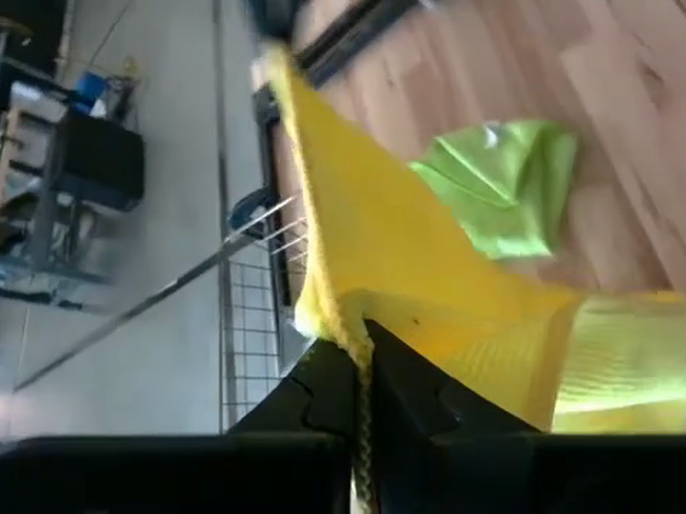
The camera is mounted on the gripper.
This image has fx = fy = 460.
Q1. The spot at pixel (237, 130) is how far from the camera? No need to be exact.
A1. Depth: 276 cm.

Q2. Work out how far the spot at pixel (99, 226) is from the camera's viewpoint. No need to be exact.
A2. 373 cm from the camera.

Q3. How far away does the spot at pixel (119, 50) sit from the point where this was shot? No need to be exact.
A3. Approximately 452 cm.

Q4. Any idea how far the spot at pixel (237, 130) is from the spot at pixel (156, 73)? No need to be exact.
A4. roughly 171 cm

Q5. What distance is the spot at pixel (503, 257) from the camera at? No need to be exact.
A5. Approximately 45 cm.

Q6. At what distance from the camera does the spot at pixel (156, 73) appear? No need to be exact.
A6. Roughly 390 cm.

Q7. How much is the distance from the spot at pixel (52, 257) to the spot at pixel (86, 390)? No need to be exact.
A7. My estimate is 102 cm.

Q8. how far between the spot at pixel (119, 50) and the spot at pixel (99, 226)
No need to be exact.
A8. Looks like 200 cm.

